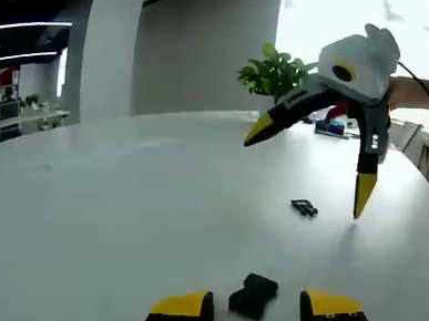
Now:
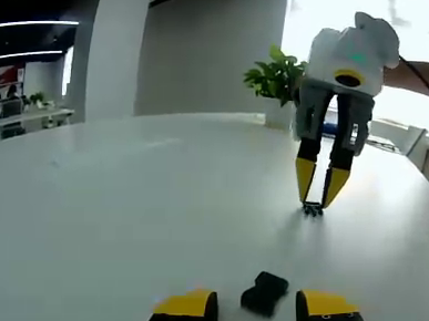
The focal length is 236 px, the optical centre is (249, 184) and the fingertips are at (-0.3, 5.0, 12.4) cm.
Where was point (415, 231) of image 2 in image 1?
[413, 227]
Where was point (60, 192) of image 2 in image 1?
[53, 193]
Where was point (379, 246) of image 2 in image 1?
[376, 243]
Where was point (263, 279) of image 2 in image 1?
[252, 281]
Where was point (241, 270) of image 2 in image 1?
[233, 271]
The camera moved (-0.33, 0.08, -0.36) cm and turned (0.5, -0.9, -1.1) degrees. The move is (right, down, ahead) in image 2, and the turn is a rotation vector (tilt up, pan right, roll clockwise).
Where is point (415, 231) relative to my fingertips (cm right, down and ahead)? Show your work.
Same point in image 1: (413, 227)
Lens distortion: too large to triangulate
Depth: about 22.3 cm
Right of the camera: about 19.4 cm
Down from the camera: about 5.6 cm
Offset = (right, down, depth) - fingertips = (19.4, 5.6, 22.3) - (-0.3, 5.0, 12.4) = (19.7, 0.6, 9.9) cm
Is that point where the fingertips would close? no
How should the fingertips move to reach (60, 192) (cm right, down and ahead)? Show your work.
Same point in image 1: (53, 193)
Lens distortion: too large to triangulate
Depth: about 21.0 cm
Right of the camera: about -22.3 cm
Down from the camera: about 0.9 cm
Offset = (right, down, depth) - fingertips = (-22.3, 0.9, 21.0) - (-0.3, 5.0, 12.4) = (-22.0, -4.1, 8.6) cm
Is that point where the fingertips would close? no
